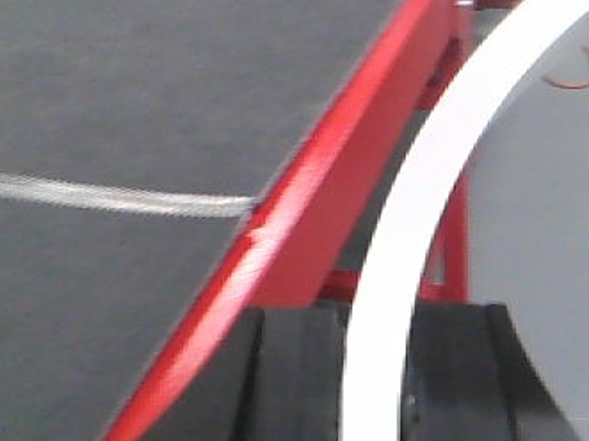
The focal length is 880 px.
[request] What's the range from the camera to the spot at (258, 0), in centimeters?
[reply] 111.7 cm
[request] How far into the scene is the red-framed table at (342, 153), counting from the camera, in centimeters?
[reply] 81.2 cm
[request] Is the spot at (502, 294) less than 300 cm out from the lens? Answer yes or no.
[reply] yes
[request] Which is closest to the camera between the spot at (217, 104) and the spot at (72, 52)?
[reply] the spot at (217, 104)
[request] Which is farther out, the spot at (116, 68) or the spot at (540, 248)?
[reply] the spot at (540, 248)
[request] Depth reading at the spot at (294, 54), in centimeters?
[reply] 98.2 cm
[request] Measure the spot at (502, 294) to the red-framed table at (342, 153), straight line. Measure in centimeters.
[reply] 105.0 cm
